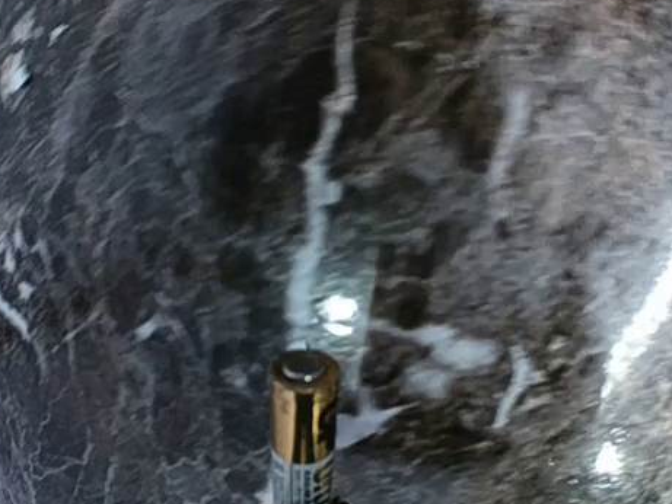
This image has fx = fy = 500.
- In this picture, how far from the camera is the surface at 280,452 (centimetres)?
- Roughly 7.3 centimetres.
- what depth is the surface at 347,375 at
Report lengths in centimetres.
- Roughly 10.3 centimetres.
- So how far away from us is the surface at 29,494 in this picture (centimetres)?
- Roughly 16.0 centimetres.
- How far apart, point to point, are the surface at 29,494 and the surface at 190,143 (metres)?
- Roughly 0.165 metres.
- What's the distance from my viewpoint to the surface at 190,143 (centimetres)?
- Roughly 10.2 centimetres.
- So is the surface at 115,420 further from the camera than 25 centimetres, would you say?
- No.
